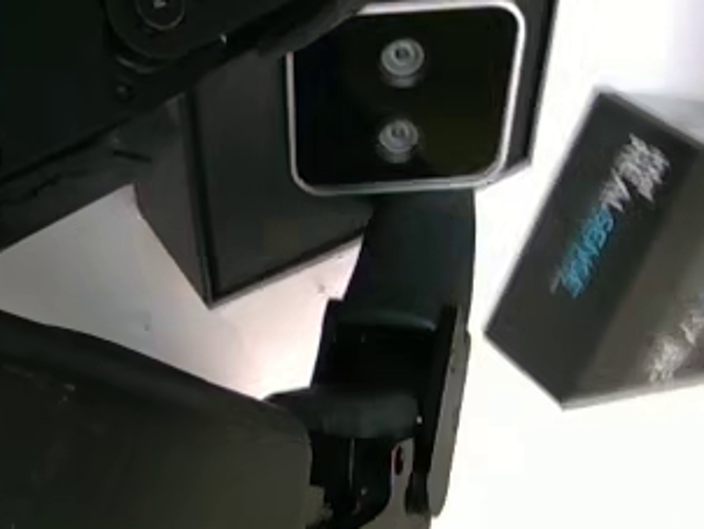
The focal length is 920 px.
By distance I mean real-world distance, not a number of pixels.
The estimated distance from pixel [660, 85] to pixel [569, 248] is 6.0 centimeters.
The estimated distance from pixel [311, 350] to pixel [157, 178] is 10.3 centimeters.
The estimated distance from pixel [637, 215] to pixel [581, 31] is 5.5 centimeters.
Looking through the camera, pixel [157, 178] is about 18.3 centimeters away.
Pixel [311, 350] has a depth from the camera of 27.2 centimeters.
The distance from the camera to pixel [637, 215] is 27.0 centimeters.
